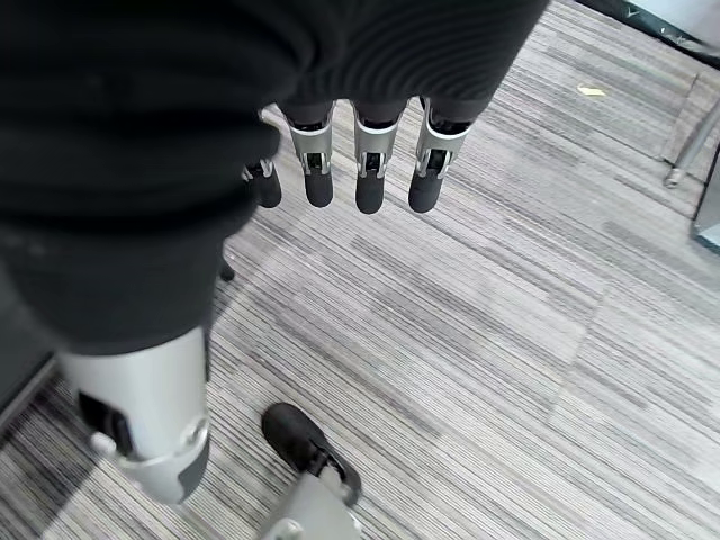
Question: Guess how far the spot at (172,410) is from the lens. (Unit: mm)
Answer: 81mm

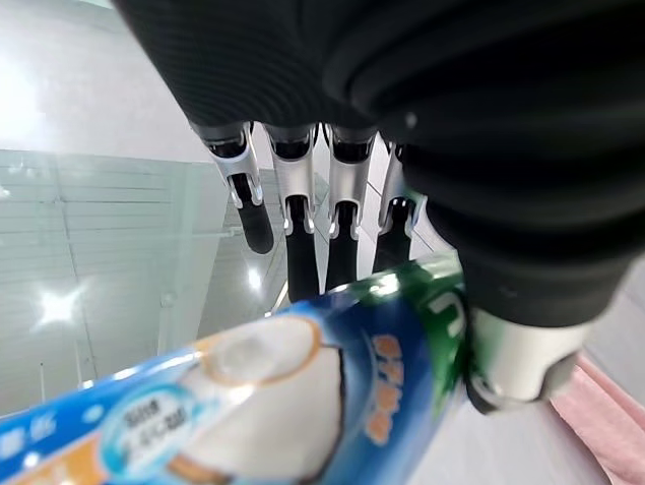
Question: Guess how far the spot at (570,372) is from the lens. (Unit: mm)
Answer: 72mm

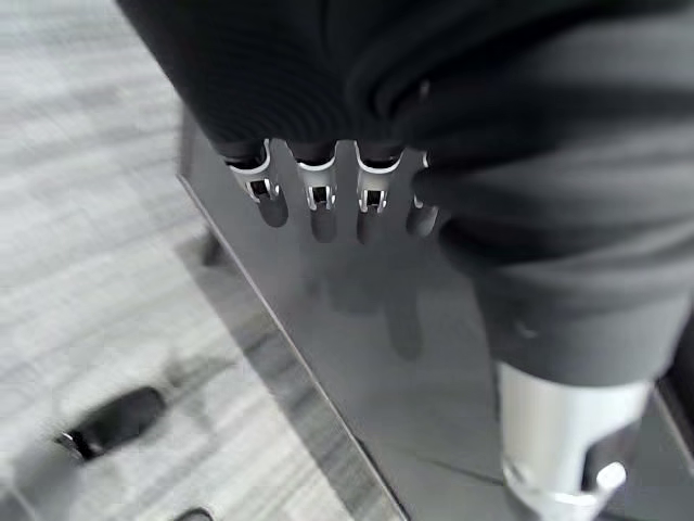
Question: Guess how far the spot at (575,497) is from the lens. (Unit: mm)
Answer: 75mm

